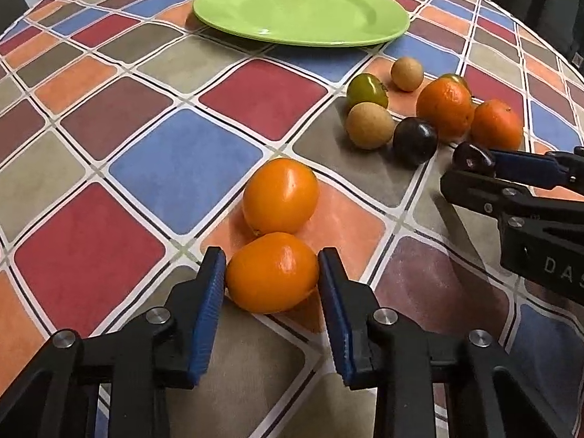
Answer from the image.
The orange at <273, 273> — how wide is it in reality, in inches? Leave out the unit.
1.3

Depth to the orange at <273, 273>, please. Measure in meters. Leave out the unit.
0.108

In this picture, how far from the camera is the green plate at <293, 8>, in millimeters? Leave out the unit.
310

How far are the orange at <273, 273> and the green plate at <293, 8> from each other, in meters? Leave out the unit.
0.293

